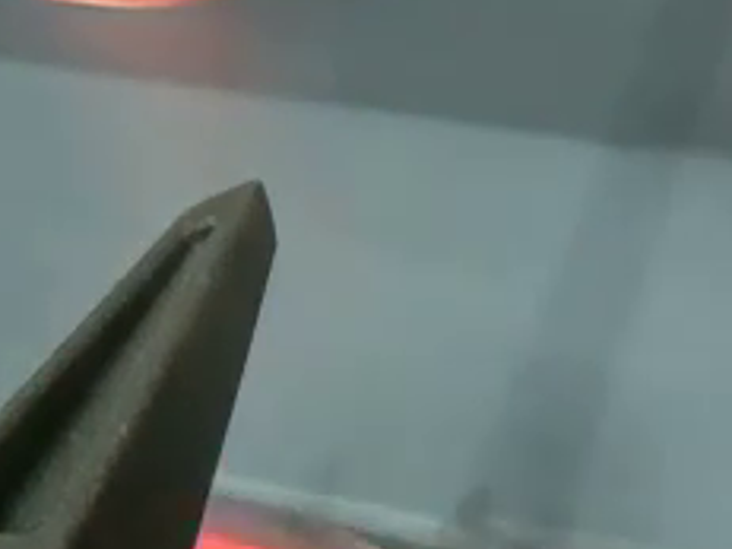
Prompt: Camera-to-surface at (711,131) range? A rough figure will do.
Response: Estimated at 28 cm.

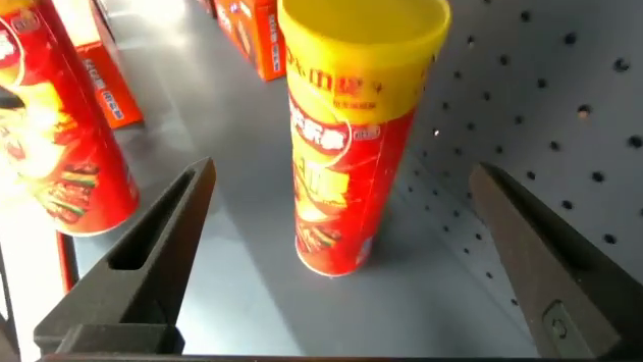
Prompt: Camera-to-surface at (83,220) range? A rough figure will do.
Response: Estimated at 25 cm.

